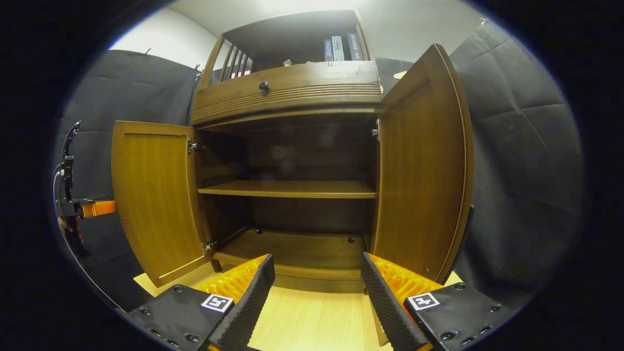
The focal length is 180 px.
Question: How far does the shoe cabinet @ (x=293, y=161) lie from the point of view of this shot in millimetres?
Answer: 697

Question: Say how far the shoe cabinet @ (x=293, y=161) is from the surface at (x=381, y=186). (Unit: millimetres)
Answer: 410

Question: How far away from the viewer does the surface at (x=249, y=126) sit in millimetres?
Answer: 510

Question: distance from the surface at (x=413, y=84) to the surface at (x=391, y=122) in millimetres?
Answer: 127

